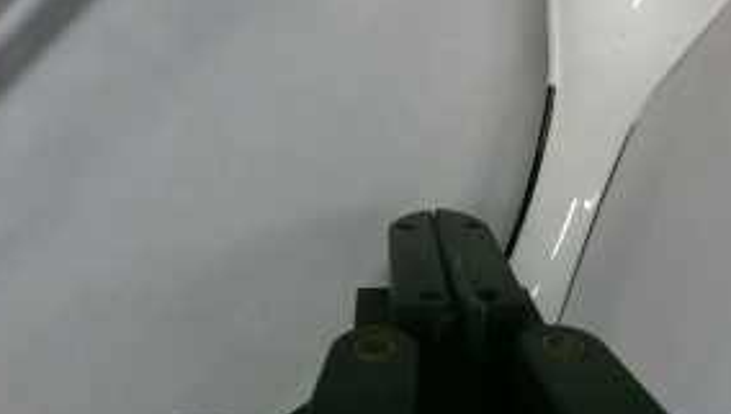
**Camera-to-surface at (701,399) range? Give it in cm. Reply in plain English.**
Roughly 11.6 centimeters from the viewpoint.

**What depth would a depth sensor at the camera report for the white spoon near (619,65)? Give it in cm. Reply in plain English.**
Depth: 11.8 centimeters.

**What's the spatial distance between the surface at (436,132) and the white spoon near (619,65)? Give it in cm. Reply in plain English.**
They're about 4.2 centimeters apart.

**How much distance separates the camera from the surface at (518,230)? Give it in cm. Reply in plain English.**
Its depth is about 11.7 centimeters.

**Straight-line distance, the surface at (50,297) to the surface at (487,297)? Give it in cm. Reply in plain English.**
Somewhere around 8.9 centimeters.

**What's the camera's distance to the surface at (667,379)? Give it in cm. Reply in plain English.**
I'd estimate 11.6 centimeters.

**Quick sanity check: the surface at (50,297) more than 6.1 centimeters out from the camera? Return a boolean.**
true

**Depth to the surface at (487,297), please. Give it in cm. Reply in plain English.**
It's about 7.5 centimeters away.

